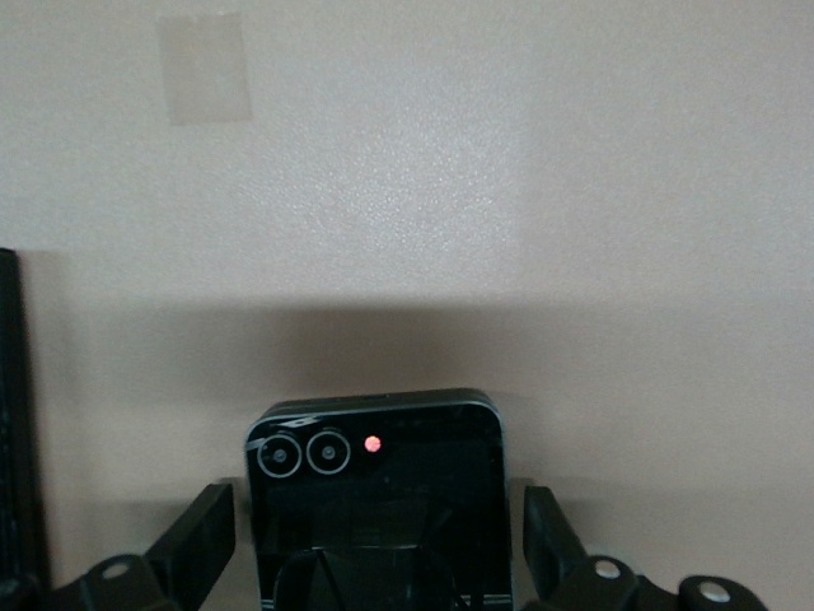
- Would you say the end effector should go up or down, in its camera view, to point directly at the small black folded phone seen at column 377, row 490?
= up
